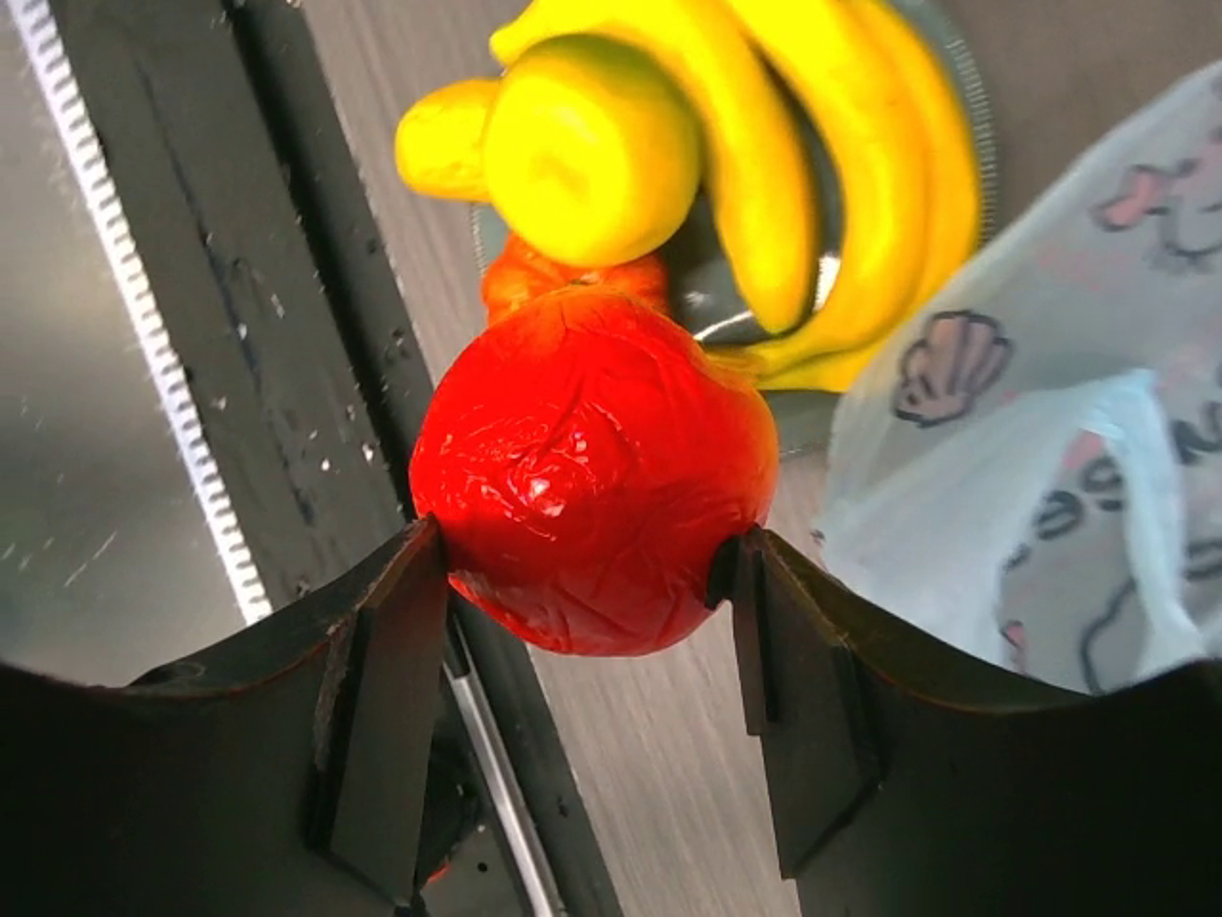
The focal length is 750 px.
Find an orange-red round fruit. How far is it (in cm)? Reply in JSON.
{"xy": [587, 463], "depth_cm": 12.9}
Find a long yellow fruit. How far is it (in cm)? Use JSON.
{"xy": [757, 163], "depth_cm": 25.5}
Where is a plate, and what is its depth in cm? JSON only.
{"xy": [707, 304], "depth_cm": 30.9}
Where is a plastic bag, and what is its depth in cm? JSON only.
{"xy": [1024, 495], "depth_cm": 23.5}
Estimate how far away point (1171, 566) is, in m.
0.26
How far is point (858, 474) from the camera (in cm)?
25.1
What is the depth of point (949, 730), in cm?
6.2
